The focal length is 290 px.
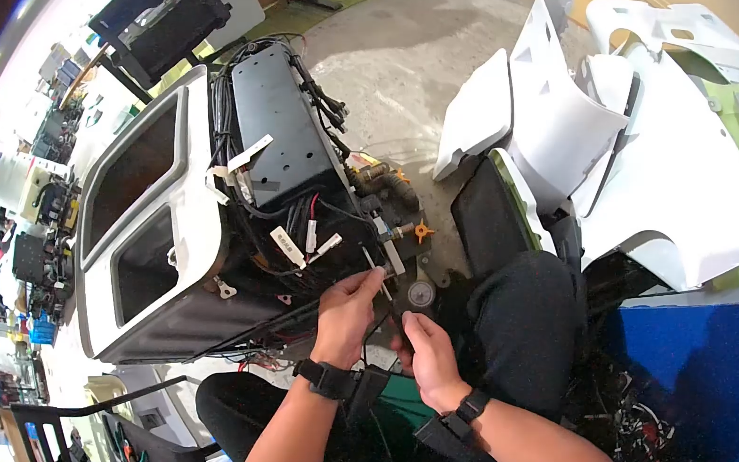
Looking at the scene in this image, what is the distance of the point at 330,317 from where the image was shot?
0.317 metres

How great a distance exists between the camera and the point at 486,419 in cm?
25.1

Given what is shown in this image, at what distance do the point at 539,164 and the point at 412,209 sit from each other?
35.7 cm

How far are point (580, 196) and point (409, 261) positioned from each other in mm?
455

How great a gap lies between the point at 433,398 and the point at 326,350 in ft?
0.447

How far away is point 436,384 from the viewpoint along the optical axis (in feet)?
0.951

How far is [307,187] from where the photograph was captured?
0.862 feet

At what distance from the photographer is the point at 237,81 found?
1.099 feet

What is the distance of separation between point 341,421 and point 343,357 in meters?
0.084

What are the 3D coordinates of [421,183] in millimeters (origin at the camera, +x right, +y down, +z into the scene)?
(161, -152, 905)

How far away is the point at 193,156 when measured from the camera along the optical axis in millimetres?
307

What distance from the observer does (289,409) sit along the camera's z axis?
0.255 meters

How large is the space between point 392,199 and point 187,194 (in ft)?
1.824

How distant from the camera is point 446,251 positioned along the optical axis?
78.4 cm

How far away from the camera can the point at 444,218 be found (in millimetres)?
839

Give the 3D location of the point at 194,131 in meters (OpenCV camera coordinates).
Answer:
(-0.237, -0.138, 0.325)

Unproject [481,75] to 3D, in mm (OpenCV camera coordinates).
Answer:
(306, -455, 703)
